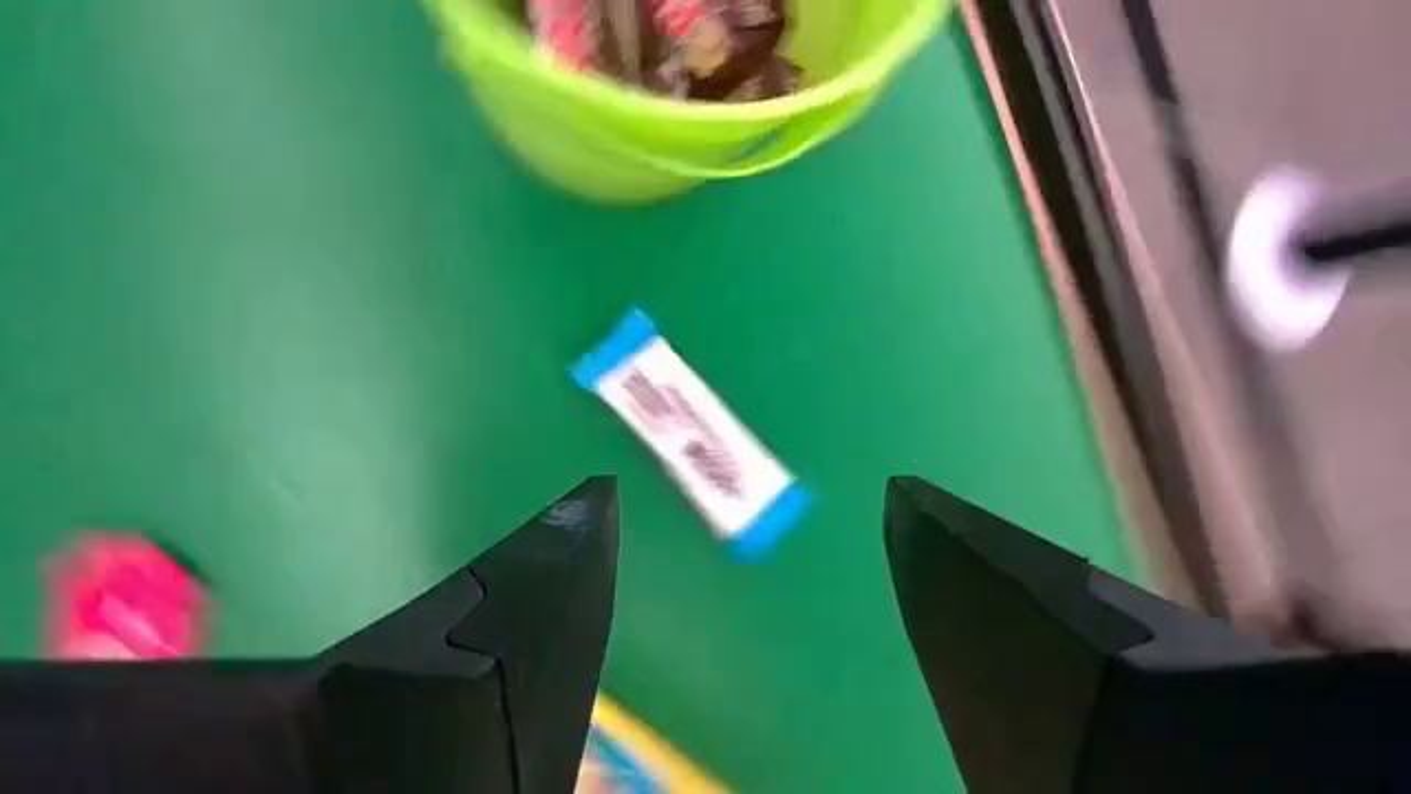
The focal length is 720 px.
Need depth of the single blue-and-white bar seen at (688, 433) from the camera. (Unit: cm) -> 25.3
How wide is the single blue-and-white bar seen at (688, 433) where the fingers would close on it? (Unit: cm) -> 3.1
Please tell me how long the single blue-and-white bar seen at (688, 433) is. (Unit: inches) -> 3.9
